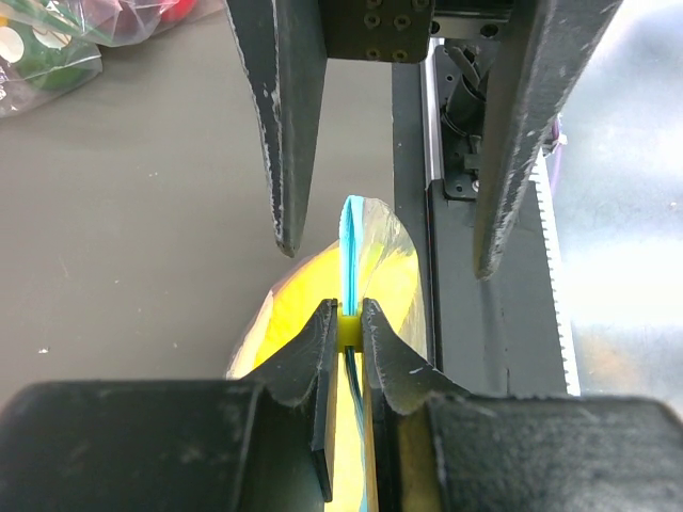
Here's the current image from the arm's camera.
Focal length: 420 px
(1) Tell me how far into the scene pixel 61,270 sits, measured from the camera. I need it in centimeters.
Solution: about 37 centimeters
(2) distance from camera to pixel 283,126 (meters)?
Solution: about 0.11 meters
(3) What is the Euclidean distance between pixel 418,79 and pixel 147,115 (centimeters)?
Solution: about 30 centimeters
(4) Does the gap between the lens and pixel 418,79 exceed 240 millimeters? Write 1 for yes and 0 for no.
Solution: 1
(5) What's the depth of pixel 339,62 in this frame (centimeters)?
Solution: about 47 centimeters
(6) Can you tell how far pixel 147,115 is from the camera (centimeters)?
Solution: about 43 centimeters
